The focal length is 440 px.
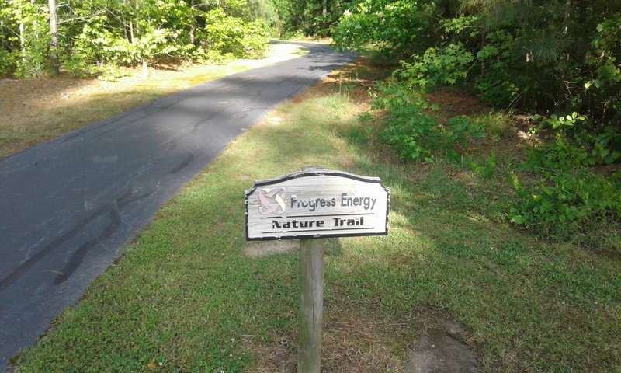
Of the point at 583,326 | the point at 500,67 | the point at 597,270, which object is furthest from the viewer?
the point at 500,67

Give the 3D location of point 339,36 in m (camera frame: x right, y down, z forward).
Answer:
(0.82, -4.22, 12.28)

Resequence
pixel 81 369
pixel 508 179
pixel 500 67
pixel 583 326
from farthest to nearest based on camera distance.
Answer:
pixel 500 67, pixel 508 179, pixel 583 326, pixel 81 369

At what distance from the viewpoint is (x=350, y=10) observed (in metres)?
13.1

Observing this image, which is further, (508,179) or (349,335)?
(508,179)

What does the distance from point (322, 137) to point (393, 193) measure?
2.86 meters

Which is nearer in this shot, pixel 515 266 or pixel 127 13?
pixel 515 266

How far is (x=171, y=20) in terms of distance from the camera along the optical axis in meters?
16.2

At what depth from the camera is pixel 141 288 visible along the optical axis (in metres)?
3.61

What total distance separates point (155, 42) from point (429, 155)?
10.5m

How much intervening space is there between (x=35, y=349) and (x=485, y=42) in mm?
10017

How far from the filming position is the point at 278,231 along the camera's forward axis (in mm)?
2381

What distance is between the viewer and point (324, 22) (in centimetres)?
3572

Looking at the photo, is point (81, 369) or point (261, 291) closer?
point (81, 369)

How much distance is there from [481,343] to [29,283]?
3668 mm

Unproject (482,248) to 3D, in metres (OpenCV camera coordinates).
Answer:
(1.74, 0.62, 4.40)

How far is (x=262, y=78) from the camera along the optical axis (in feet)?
48.0

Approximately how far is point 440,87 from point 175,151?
303 inches

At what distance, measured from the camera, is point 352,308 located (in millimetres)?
3492

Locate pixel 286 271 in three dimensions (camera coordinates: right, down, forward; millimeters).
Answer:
(-224, 780, 3994)

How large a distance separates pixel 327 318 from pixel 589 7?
601cm

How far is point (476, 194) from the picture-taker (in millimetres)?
5652

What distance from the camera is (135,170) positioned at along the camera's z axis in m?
6.33
